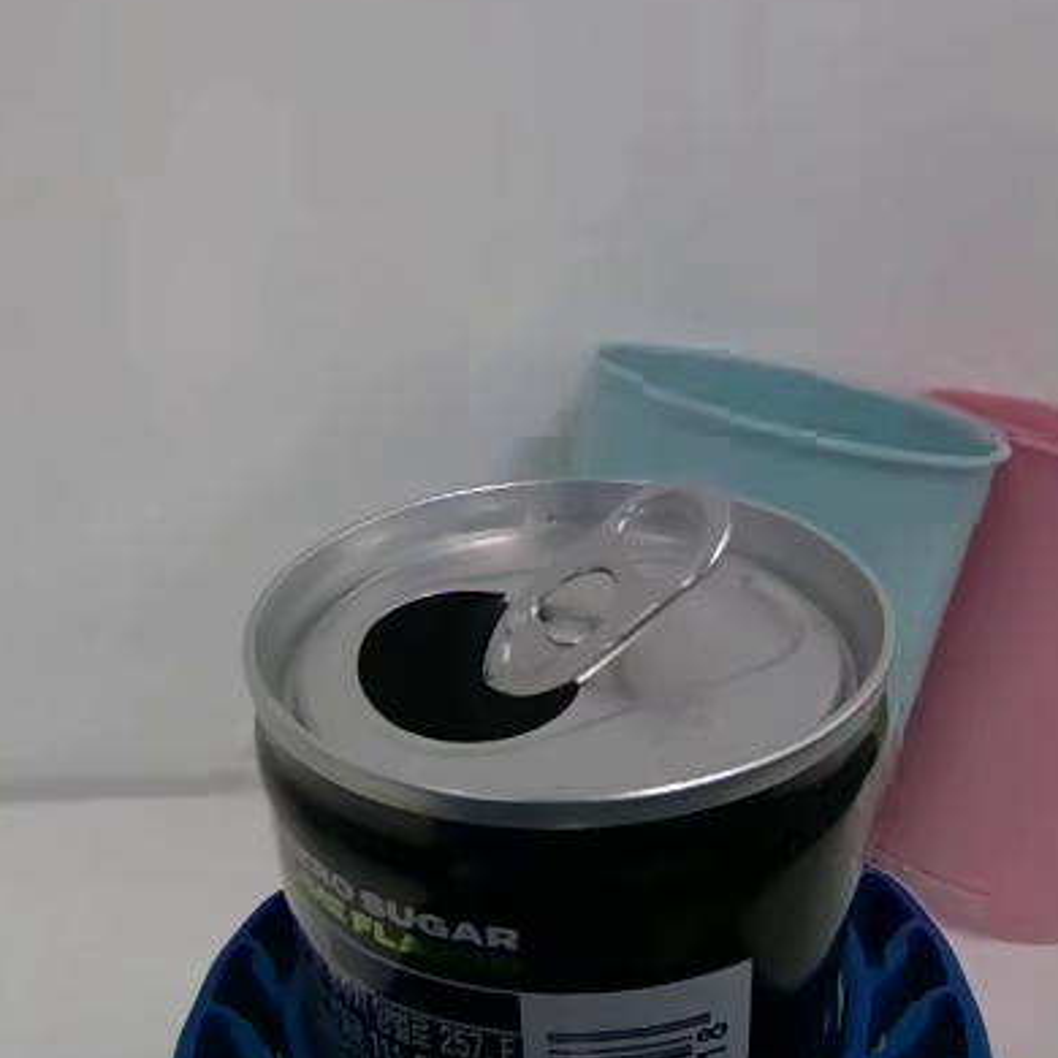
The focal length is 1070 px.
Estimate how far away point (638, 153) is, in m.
0.45
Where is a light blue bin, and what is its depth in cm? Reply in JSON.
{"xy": [910, 489], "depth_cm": 35.3}
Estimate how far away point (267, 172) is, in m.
0.40
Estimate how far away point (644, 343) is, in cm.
47.4
